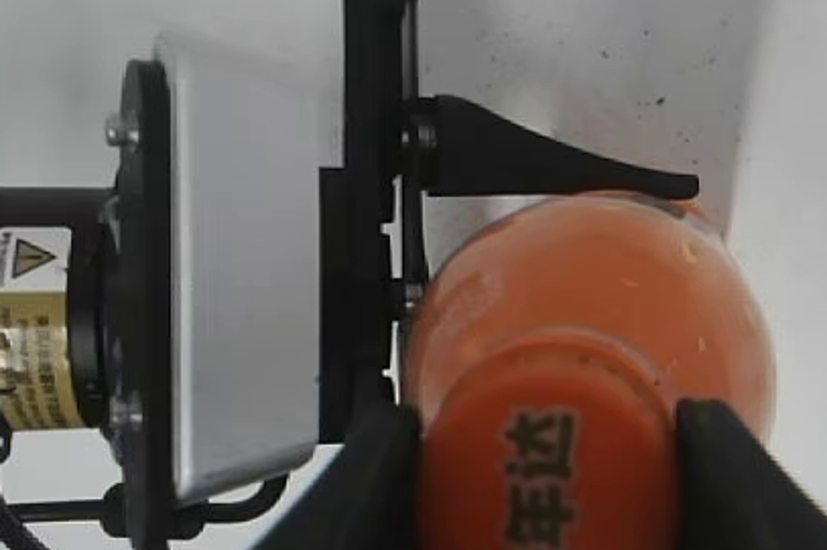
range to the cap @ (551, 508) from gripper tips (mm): 5
